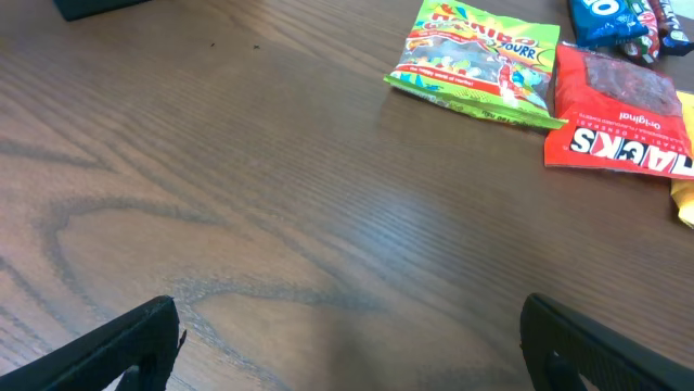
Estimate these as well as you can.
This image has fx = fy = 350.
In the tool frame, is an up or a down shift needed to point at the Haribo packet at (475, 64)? up
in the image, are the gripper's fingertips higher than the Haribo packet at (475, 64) no
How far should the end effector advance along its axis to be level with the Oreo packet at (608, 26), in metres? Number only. 0.318
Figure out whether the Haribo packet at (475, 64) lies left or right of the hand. right
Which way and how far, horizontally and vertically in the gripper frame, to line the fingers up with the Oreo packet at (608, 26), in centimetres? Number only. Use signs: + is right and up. [26.3, 7.9]
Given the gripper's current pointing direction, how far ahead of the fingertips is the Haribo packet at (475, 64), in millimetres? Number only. 242
